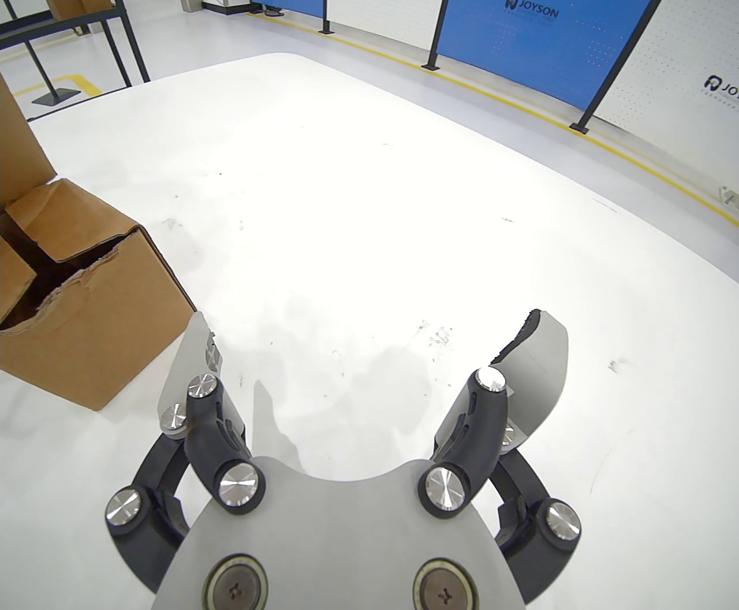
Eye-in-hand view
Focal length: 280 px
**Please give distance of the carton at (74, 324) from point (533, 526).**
Approx. 0.185 m

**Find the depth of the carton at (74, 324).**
Approx. 0.125 m

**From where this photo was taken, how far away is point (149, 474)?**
Approx. 0.077 m

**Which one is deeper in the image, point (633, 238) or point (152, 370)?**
Point (633, 238)

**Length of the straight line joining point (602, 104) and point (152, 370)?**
Approx. 2.899 m

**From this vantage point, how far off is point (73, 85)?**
Approx. 1.947 m

